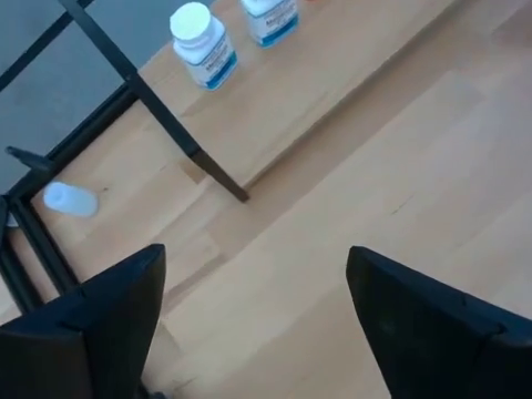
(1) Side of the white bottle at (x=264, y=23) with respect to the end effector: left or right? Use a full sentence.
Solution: Horizontally, the white bottle at (x=264, y=23) is offset from the gripper to the right.
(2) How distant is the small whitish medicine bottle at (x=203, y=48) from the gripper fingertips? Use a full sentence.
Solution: Measured at the fingertips, my distance to the small whitish medicine bottle at (x=203, y=48) is 28.2 centimetres.
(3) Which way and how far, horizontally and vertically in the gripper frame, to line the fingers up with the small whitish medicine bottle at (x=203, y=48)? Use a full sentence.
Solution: The sideways and vertical offset from the gripper's axis to the small whitish medicine bottle at (x=203, y=48) is 3.1 centimetres to the left and 7.8 centimetres up.
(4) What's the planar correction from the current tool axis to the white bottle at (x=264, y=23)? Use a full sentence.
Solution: Aligning the claw with the white bottle at (x=264, y=23) in the tool frame takes 2.8 centimetres to the right and 10.2 centimetres up.
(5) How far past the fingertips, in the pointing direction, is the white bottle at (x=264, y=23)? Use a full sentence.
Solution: Along the tool axis, the white bottle at (x=264, y=23) sits beyond the tool tip by 30.0 centimetres.
